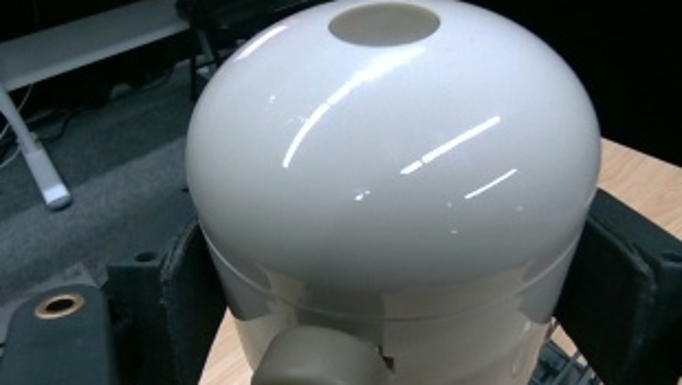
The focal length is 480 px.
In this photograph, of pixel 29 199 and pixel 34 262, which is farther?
pixel 29 199

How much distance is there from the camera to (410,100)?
2.46 inches

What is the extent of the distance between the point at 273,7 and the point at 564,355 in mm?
1431

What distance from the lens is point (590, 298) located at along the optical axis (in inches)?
3.28

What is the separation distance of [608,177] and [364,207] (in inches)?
19.76

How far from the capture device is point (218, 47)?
1505 millimetres

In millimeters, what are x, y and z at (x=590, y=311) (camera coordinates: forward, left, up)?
(83, -44, -21)

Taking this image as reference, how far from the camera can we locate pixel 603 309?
8.0 centimetres

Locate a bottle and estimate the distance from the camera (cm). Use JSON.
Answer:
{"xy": [390, 205], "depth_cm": 5.8}

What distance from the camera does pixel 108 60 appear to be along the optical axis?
196.7 centimetres

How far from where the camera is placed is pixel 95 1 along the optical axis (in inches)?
70.02

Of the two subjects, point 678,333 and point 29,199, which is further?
point 29,199

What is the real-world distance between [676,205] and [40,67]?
1.831m

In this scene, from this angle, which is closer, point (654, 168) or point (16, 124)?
point (654, 168)

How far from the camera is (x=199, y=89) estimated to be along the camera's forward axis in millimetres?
1992

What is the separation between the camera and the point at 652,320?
71 millimetres

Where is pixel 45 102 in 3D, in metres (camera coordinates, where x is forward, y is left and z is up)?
(1.894, 1.167, 0.355)

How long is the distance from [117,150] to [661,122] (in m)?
1.640
